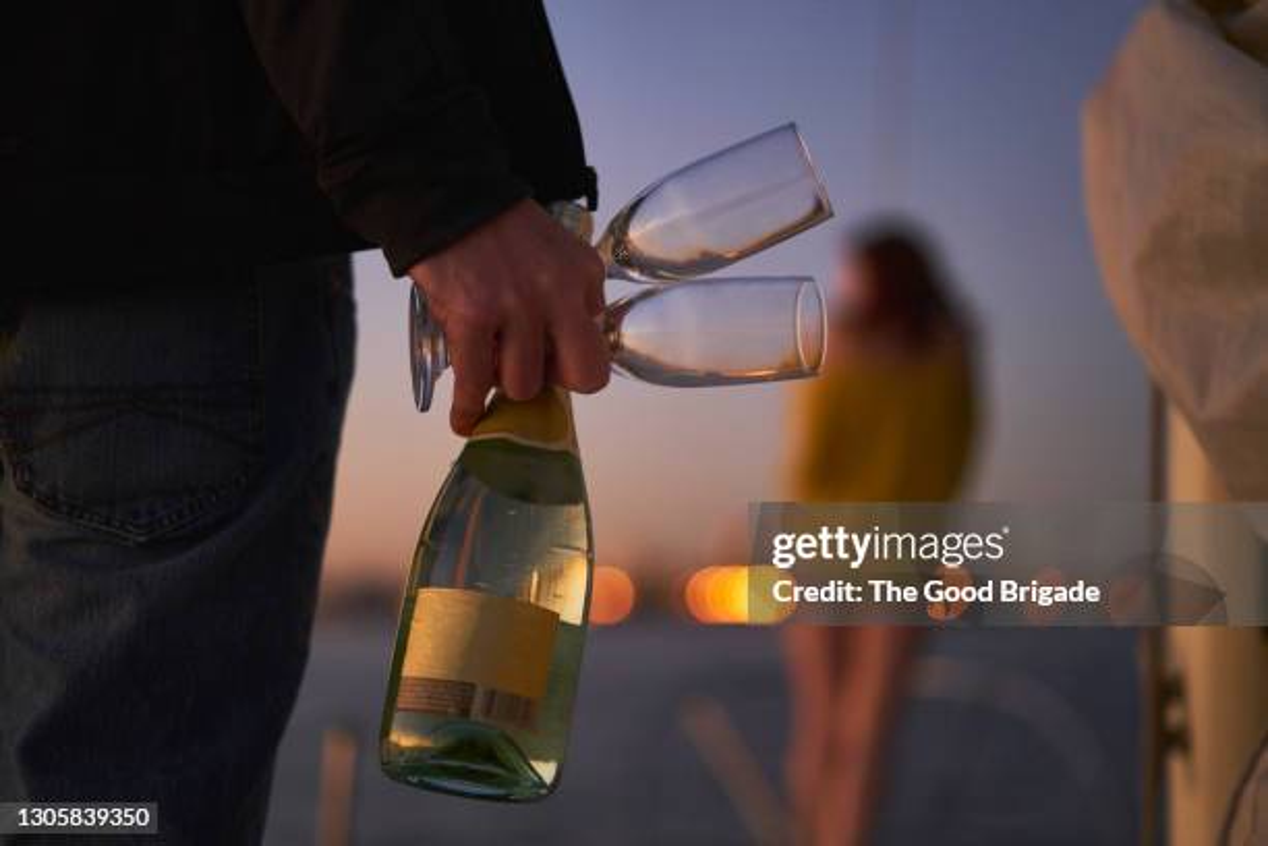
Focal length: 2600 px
The picture puts the spot at 1175,301 at a depth of 1.38 m.
In this photo, of the green glass bottle and the spot at 1080,598, the one closer to the camera is the green glass bottle.
The bottle label at 477,656 appears at a camera distance of 1.21 m.
The actual distance between the green glass bottle at 496,612 and the bottle label at 477,656 is close to 0.02 m.
Along the camera's viewing axis, the champagne flute at 676,227 is 1.35 m out.
The range from the camera to the spot at 554,432 is 1.36 m.
Measured from the camera, the spot at 322,125 is 1.20 m away.
The champagne flute at 676,227 and the spot at 554,432 are 0.12 m apart.
